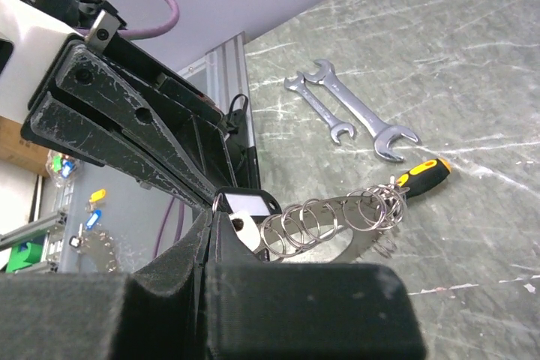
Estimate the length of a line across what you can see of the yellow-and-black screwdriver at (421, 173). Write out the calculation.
Physical span: about 2.9 cm
Opposite edges: (417, 165), (430, 188)
Apparent span = sqrt((430 - 417)^2 + (188 - 165)^2) = 26 px
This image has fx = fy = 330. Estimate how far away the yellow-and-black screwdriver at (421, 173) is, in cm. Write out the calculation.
Distance = focal length * physical span / apparent span = 330 * 2.9 / 26 = 36.8 cm
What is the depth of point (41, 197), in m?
2.645
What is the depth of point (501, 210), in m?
0.325
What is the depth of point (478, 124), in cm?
36.7
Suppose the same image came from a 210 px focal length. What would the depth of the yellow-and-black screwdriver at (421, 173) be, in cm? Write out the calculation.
Distance = focal length * physical span / apparent span = 210 * 2.9 / 26 = 23.4 cm
